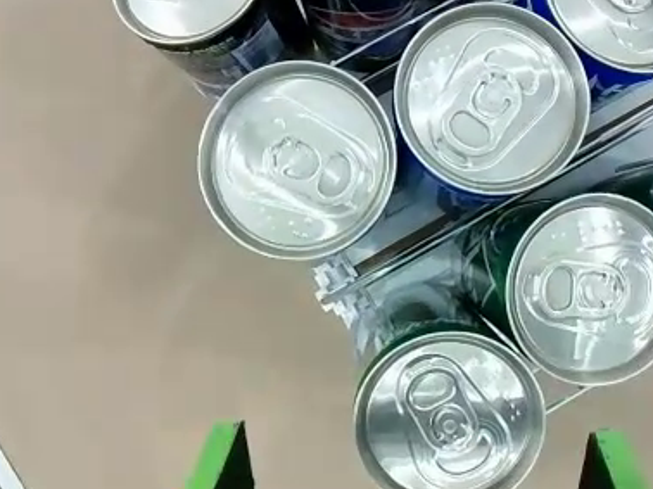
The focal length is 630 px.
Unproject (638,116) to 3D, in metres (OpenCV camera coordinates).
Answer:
(0.154, -0.066, 0.279)

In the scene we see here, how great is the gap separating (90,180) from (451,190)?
0.716ft

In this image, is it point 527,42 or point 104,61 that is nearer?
point 527,42

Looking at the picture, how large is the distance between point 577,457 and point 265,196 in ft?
0.756

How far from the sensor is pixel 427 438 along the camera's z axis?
15.8 cm

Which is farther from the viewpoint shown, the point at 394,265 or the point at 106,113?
the point at 106,113

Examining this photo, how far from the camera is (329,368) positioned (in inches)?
11.92

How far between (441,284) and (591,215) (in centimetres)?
13.8

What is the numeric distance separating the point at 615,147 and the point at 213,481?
0.823 feet

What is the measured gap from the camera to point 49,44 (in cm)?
31.4

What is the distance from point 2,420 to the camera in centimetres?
32.3

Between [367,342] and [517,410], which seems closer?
[517,410]

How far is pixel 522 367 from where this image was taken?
0.505 ft

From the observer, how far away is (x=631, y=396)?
0.287 meters

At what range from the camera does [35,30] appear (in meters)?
0.315

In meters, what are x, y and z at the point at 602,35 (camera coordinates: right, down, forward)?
(0.074, -0.058, 0.152)

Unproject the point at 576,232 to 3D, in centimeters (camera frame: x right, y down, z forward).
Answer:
(6.5, -0.3, 15.3)

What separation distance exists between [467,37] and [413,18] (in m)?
0.071

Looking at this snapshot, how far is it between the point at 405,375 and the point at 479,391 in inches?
0.79

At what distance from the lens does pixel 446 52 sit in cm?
15.5

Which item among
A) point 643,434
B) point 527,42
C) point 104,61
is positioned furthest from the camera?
point 104,61

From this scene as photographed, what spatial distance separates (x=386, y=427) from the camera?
0.524ft

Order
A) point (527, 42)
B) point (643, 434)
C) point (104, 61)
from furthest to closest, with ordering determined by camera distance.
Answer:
point (104, 61) > point (643, 434) > point (527, 42)
